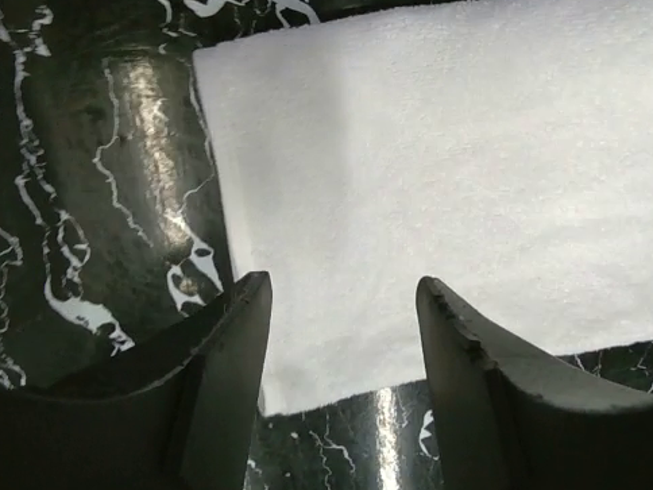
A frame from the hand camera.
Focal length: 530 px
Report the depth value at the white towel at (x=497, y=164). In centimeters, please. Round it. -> 23 centimeters
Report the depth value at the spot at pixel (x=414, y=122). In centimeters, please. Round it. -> 22 centimeters
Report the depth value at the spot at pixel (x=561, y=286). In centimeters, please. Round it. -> 26 centimeters
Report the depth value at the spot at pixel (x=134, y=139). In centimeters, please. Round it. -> 22 centimeters
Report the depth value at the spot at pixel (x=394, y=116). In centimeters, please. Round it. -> 22 centimeters
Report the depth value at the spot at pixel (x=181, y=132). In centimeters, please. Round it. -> 22 centimeters
